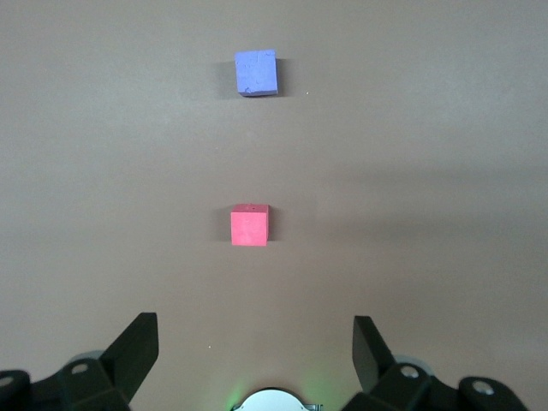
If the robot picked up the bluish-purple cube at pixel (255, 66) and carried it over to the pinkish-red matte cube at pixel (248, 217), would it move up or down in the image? down
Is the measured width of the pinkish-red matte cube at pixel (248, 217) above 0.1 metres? no
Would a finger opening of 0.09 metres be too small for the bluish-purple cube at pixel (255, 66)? no
